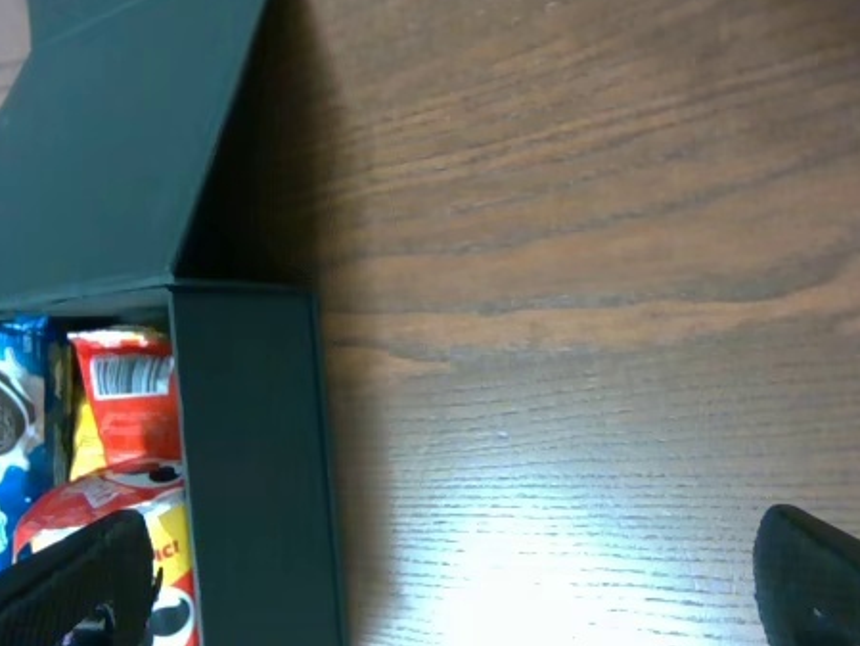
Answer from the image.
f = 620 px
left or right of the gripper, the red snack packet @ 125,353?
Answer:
left
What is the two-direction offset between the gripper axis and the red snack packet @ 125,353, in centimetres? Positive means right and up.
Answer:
(-14.8, -5.7)
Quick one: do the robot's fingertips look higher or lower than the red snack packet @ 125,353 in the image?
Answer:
Lower
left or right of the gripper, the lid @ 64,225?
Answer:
left
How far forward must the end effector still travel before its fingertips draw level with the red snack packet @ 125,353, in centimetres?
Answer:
18.1
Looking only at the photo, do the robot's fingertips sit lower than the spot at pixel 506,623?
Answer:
No
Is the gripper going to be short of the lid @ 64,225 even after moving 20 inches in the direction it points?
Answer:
No
